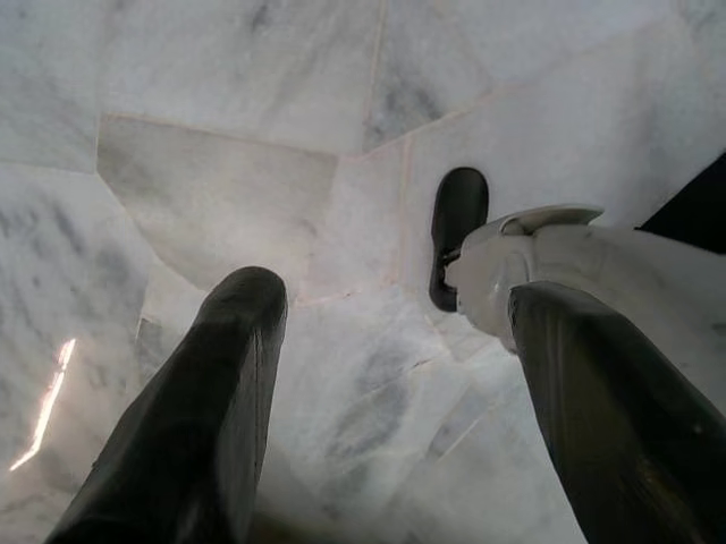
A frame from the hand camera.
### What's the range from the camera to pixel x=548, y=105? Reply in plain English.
Pixel x=548, y=105 sits about 58.1 cm away.

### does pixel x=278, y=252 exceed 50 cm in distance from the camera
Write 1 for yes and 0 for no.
1

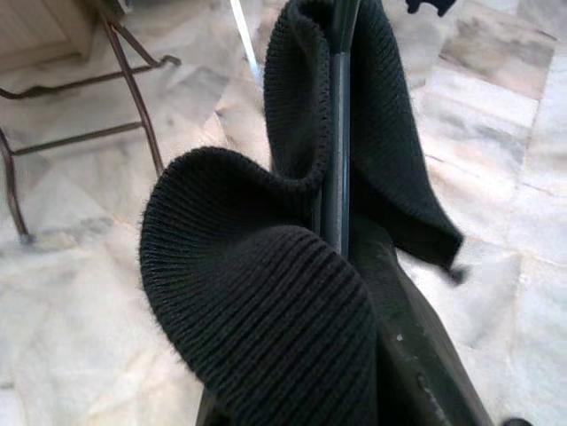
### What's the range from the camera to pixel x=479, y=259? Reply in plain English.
Pixel x=479, y=259 sits about 80.1 cm away.

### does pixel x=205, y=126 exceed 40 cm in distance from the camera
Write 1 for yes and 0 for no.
1

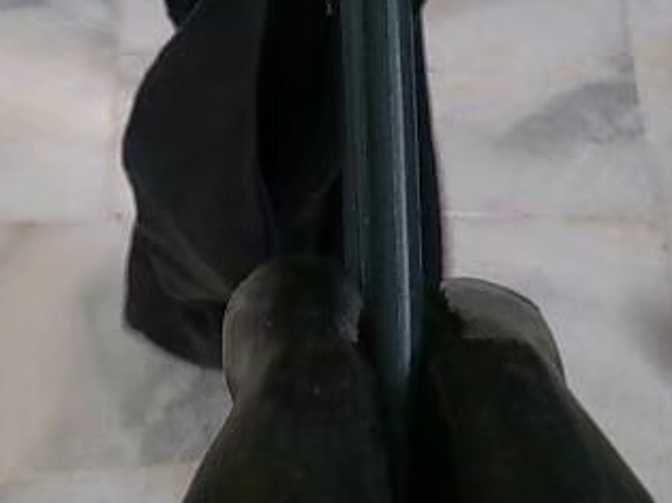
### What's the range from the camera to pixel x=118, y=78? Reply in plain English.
Pixel x=118, y=78 sits about 92.1 cm away.

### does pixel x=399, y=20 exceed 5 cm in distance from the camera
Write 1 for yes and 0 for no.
1

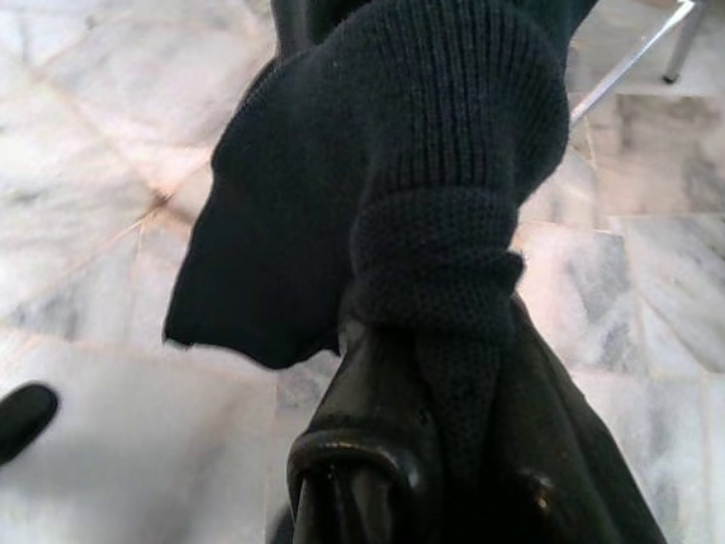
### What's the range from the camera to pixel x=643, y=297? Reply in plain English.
Pixel x=643, y=297 sits about 89.0 cm away.

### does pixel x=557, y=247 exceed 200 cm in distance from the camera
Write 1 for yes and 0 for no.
0

